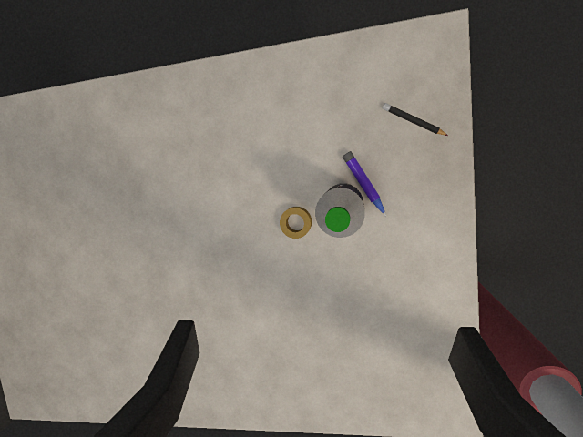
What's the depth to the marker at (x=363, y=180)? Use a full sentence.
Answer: From the lens, the marker at (x=363, y=180) is about 0.556 metres away.
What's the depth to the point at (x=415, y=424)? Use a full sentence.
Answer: From the lens, the point at (x=415, y=424) is about 0.626 metres away.
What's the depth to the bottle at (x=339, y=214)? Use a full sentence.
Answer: From the lens, the bottle at (x=339, y=214) is about 0.408 metres away.
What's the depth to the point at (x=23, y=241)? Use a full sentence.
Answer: From the lens, the point at (x=23, y=241) is about 0.725 metres away.
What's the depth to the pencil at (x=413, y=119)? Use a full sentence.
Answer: From the lens, the pencil at (x=413, y=119) is about 0.535 metres away.
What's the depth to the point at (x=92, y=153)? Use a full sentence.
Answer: From the lens, the point at (x=92, y=153) is about 0.660 metres away.
